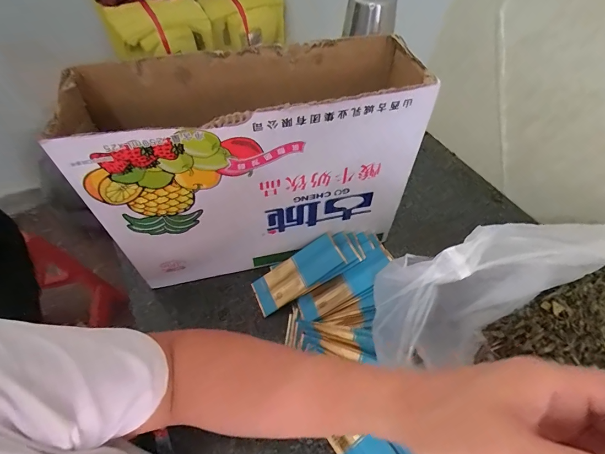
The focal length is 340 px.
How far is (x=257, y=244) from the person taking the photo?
45.0cm

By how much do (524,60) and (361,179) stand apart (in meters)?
0.322

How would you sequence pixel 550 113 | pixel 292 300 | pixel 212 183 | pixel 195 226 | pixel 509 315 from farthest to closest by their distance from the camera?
pixel 550 113
pixel 292 300
pixel 195 226
pixel 212 183
pixel 509 315

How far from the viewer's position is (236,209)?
38.6 cm

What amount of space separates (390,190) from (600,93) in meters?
0.289

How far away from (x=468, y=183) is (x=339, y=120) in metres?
0.392

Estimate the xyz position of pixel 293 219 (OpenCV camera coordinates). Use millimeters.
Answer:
(-11, -10, 427)

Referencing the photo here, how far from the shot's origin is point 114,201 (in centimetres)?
33.0

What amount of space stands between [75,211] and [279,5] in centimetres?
102.8

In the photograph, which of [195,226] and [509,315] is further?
[195,226]

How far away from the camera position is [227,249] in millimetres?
442

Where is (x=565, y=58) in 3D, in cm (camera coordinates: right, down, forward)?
(34.6, -22.1, 44.9)

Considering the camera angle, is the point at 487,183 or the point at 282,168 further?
the point at 487,183

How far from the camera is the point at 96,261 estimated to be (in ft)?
4.487

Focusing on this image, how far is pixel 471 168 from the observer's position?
0.644 m

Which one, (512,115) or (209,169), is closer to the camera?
(209,169)

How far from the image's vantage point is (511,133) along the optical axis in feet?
1.803

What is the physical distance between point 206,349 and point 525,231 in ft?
1.044

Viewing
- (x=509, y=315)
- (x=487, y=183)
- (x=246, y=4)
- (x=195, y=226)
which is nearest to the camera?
(x=509, y=315)

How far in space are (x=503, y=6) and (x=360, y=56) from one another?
258 millimetres

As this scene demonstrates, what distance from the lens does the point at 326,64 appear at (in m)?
0.399

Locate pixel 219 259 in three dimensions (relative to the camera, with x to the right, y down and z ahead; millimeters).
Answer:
(-110, 44, 456)

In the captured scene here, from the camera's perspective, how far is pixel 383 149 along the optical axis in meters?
0.368
